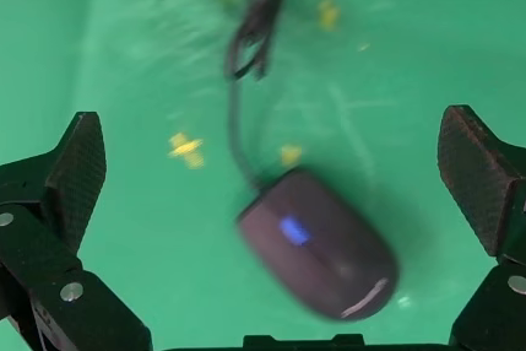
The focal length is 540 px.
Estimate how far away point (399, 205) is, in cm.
31.9
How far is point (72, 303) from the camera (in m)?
0.079
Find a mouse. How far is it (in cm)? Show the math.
Pixel: (307, 232)
Opposite edges: (262, 190), (381, 309)
Size in the image = sqrt((381 - 262)^2 + (309 - 190)^2) = 168 px
Real size ≈ 9.7 cm
Depth = focal length * real size / size in the image = 540 * 9.7 / 168 = 31.2 cm
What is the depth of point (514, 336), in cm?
7.1
